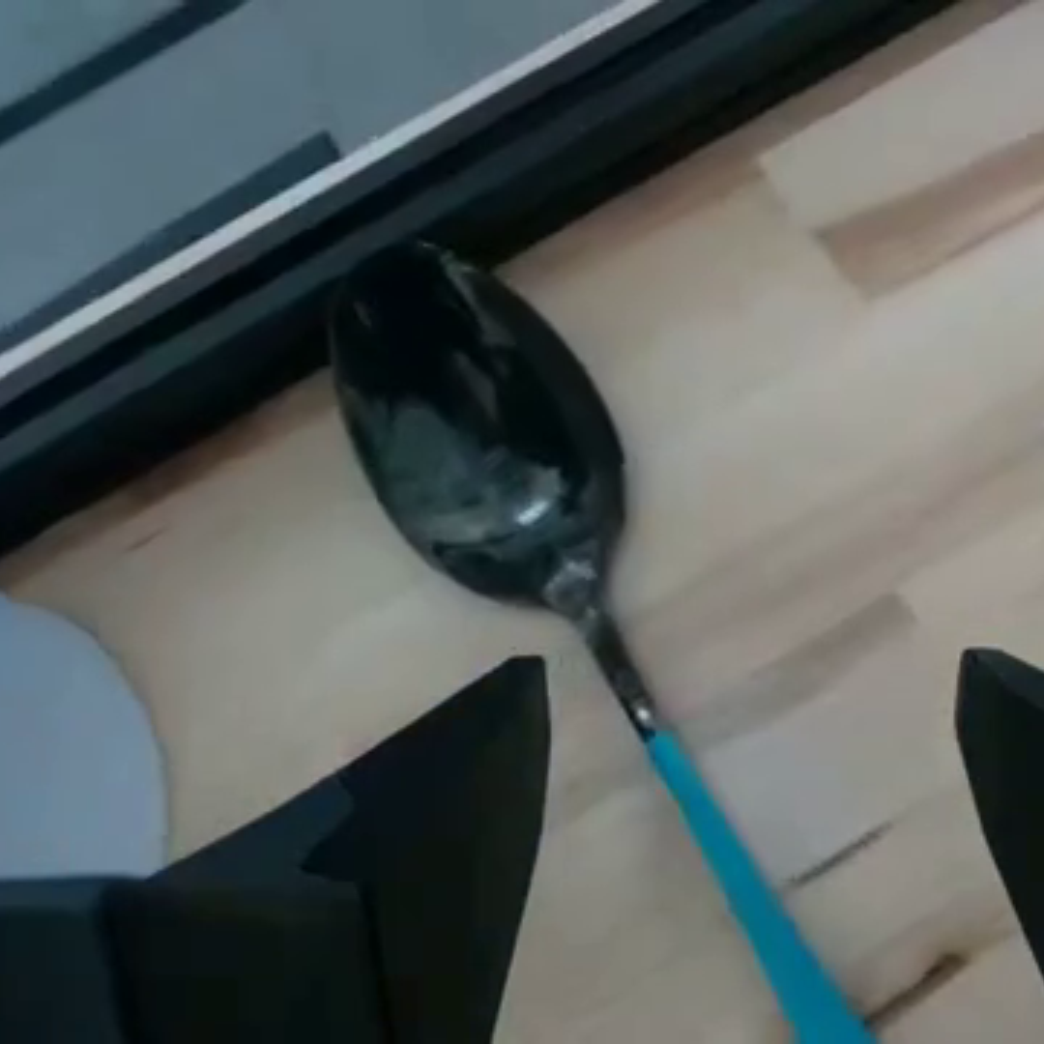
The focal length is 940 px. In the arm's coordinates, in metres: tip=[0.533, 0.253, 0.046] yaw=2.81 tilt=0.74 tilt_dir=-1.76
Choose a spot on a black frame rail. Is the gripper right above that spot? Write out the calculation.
Black frame rail: at (163, 378)
Where the gripper would land: (763, 750)
Offset right in the picture: about -0.111 m
Offset up in the picture: about 0.070 m
Picture right, in the arm's axes = (cos(yaw), sin(yaw)) = (cos(2.81), sin(2.81)) = (-0.946, 0.326)
Picture up, in the arm's axes = (-sin(yaw), cos(yaw)) = (-0.326, -0.946)
Move = offset right * picture right + offset up * picture up = -0.111 * (-0.946, 0.326) + 0.070 * (-0.326, -0.946) = (0.082, -0.102) m
New position = tip + move = (0.533, 0.253) + (0.082, -0.102) = (0.615, 0.151) m
Length of the move = sqrt(0.082^2 + (-0.102)^2) = 0.131 m
Lined up (within 0.02 m)? 0.131 >= 0.02, so no
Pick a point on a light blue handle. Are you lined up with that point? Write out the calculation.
Light blue handle: at (729, 871)
Where the gripper would land: (763, 750)
Offset right in the picture: about -0.006 m
Offset up in the picture: about -0.019 m
Picture right, in the arm's axes = (cos(yaw), sin(yaw)) = (cos(2.81), sin(2.81)) = (-0.946, 0.326)
Picture up, in the arm's axes = (-sin(yaw), cos(yaw)) = (-0.326, -0.946)
Move = offset right * picture right + offset up * picture up = -0.006 * (-0.946, 0.326) + (-0.019) * (-0.326, -0.946) = (0.012, 0.016) m
New position = tip + move = (0.533, 0.253) + (0.012, 0.016) = (0.545, 0.269) m
Length of the move = sqrt(0.012^2 + 0.016^2) = 0.02000 m
Lined up (within 0.02 m)? 0.02000 >= 0.02, so no
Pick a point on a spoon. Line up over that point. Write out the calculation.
Spoon: at (488, 459)
Where the gripper would land: (763, 750)
Offset right in the picture: about -0.043 m
Offset up in the picture: about 0.046 m
Picture right, in the arm's axes = (cos(yaw), sin(yaw)) = (cos(2.81), sin(2.81)) = (-0.946, 0.326)
Picture up, in the arm's axes = (-sin(yaw), cos(yaw)) = (-0.326, -0.946)
Move = offset right * picture right + offset up * picture up = -0.043 * (-0.946, 0.326) + 0.046 * (-0.326, -0.946) = (0.026, -0.058) m
New position = tip + move = (0.533, 0.253) + (0.026, -0.058) = (0.559, 0.195) m
Length of the move = sqrt(0.026^2 + (-0.058)^2) = 0.064 m
Lined up to begin with (within 0.02 m)? 0.064 >= 0.02, so no
